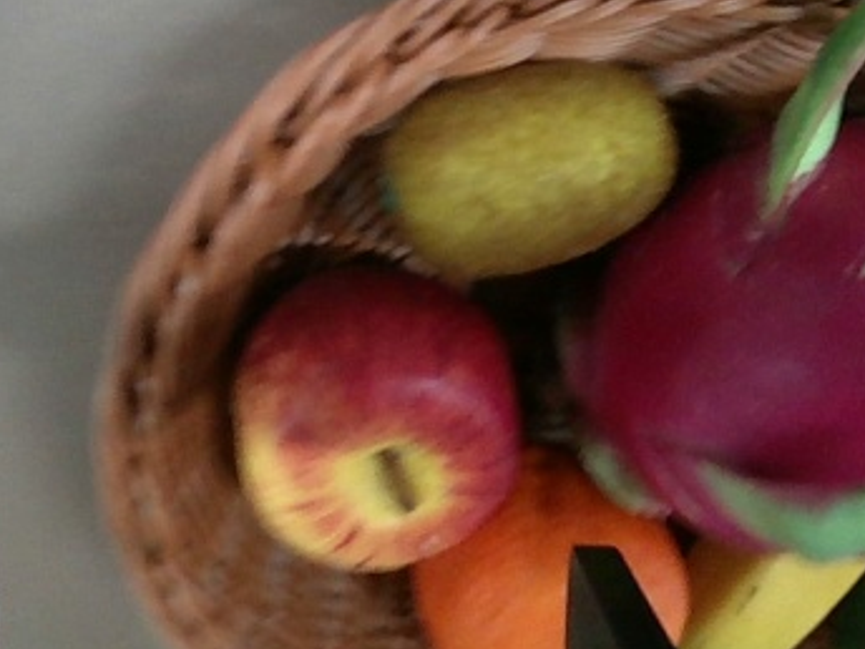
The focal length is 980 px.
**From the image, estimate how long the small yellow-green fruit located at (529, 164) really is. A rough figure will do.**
7cm

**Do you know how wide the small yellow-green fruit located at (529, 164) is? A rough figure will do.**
4cm

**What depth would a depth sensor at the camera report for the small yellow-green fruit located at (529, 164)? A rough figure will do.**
21cm

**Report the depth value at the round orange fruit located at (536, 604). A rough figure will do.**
24cm

